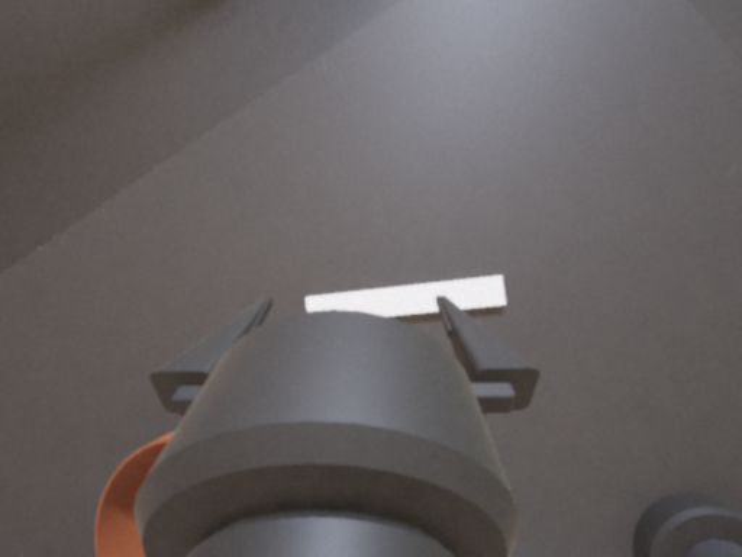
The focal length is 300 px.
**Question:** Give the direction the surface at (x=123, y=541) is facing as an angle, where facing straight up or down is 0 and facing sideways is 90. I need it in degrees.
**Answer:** 88°

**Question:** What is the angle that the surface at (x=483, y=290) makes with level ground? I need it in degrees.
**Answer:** 0°

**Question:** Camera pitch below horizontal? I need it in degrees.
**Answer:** 80°

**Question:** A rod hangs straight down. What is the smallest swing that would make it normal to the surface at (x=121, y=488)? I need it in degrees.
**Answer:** 88°

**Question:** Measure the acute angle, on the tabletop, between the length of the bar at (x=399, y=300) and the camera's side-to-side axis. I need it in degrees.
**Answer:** 6°

